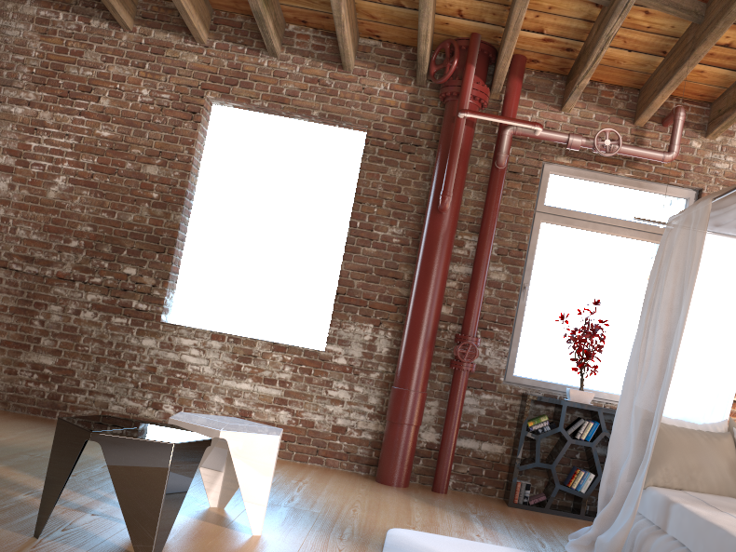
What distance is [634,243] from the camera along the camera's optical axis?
6.46m

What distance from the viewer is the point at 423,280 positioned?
20.1 feet

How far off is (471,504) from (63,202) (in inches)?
154

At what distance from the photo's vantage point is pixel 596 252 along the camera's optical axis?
6467mm

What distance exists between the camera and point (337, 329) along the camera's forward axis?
6435 mm

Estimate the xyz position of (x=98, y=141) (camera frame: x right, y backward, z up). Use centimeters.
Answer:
(-210, -668, 104)

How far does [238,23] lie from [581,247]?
10.7 feet

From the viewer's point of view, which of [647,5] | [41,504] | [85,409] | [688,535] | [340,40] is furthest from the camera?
[85,409]

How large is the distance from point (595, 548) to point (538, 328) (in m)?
2.26

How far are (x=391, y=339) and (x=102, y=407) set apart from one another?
2.29 m

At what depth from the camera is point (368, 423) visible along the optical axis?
20.8 feet

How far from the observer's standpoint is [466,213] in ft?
21.2

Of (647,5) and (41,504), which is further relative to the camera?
(647,5)

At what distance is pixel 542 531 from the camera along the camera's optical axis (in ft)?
17.2

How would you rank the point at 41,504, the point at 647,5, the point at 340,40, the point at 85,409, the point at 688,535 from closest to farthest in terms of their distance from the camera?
the point at 41,504
the point at 688,535
the point at 647,5
the point at 340,40
the point at 85,409

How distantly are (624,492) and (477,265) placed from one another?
2146 mm

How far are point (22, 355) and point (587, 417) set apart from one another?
440cm

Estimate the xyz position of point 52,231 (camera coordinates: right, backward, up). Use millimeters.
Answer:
(-2435, -6624, 339)

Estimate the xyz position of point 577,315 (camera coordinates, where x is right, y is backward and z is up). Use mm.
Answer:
(1667, -6428, -310)

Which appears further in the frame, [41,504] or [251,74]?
[251,74]

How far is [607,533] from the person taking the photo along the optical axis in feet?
14.6

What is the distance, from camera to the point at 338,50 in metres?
6.64
